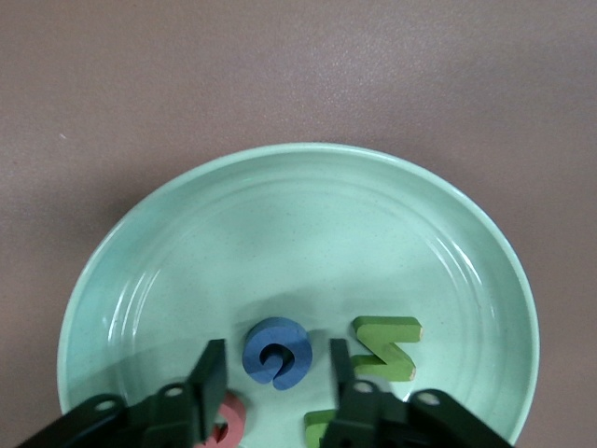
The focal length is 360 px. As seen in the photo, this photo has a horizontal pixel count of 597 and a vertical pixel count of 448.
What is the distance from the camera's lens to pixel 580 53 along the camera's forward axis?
0.152 metres

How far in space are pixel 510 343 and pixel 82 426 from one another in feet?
0.539

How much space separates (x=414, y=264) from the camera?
163 millimetres

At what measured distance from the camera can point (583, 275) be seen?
17.5 centimetres

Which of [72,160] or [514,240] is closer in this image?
[72,160]

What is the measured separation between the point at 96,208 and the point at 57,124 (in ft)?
0.119

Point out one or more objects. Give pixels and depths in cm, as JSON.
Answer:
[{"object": "round pale green plastic plate", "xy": [299, 216], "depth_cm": 15.5}, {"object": "red letter", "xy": [230, 425], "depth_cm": 16.8}]

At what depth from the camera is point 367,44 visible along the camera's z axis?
14.6cm

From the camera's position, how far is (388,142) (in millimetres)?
155

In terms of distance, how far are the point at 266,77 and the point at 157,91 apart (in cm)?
4.4

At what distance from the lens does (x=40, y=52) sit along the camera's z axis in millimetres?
138

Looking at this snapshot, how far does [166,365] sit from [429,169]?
14.9 centimetres

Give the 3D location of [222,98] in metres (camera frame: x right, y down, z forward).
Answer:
(-0.032, -0.052, 0.147)

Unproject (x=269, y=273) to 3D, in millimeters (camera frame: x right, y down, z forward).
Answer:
(-14, 21, 160)

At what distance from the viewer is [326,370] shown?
173 mm

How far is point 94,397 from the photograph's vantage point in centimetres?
10.7
